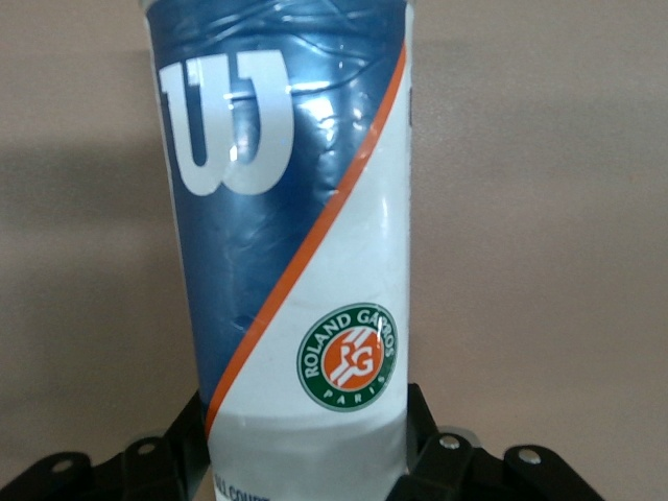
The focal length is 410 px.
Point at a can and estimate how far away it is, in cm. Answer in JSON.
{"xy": [284, 94], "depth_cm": 8.4}
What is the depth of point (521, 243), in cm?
18.4
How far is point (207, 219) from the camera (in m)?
0.10
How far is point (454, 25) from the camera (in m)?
0.16
